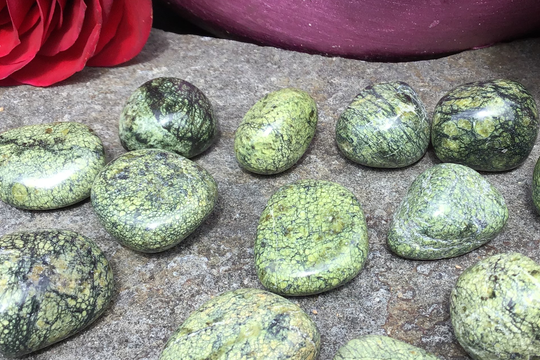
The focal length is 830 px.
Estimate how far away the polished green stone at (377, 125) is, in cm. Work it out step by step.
Edges: (335, 126), (429, 125)
Physical span ≈ 2.4 cm
Span in the image = √((429 - 335)² + (126 - 125)²) = 94 px
Depth = focal length × physical span / span in the image = 830 × 2.4 / 94 = 21.2 cm
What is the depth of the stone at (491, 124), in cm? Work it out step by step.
Edges: (431, 123), (539, 123)
Physical span ≈ 2.8 cm
Span in the image = 539 - 431 = 108 px
Depth = focal length × physical span / span in the image = 830 × 2.8 / 108 = 21.5 cm
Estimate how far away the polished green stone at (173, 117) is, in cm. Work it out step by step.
Edges: (119, 123), (216, 123)
Physical span ≈ 2.5 cm
Span in the image = 216 - 119 = 97 px
Depth = focal length × physical span / span in the image = 830 × 2.5 / 97 = 21.4 cm
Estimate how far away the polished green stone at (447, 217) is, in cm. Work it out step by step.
Edges: (393, 216), (508, 215)
Physical span ≈ 2.7 cm
Span in the image = √((508 - 393)² + (216 - 215)²) = 115 px
Depth = focal length × physical span / span in the image = 830 × 2.7 / 115 = 19.5 cm
